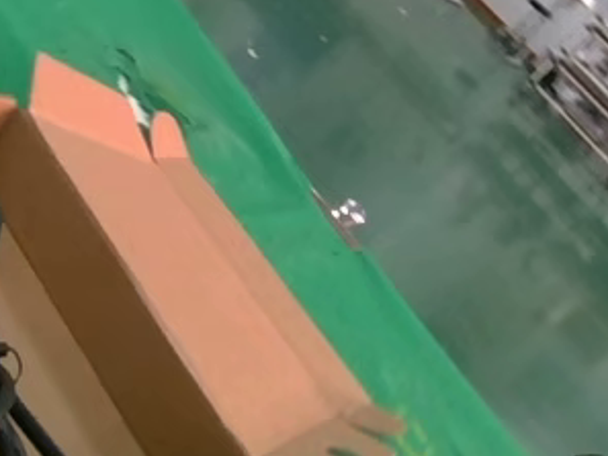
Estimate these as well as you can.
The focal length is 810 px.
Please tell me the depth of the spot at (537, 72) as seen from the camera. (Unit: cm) 643.9 cm.
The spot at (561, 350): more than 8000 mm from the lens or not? No.
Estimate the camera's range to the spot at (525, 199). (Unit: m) 4.678 m.
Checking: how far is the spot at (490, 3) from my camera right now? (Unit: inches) 256.6 in.
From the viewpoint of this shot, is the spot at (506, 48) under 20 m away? Yes.
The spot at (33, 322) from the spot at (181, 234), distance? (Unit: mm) 157 mm.
